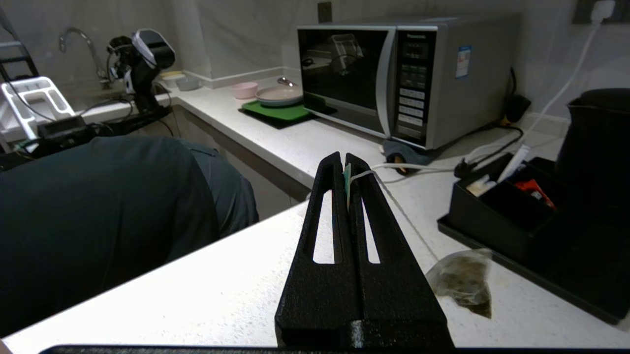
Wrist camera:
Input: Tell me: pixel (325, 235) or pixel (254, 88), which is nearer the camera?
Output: pixel (325, 235)
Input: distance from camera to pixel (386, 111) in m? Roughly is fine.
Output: 0.72
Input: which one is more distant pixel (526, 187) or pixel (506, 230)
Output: pixel (526, 187)
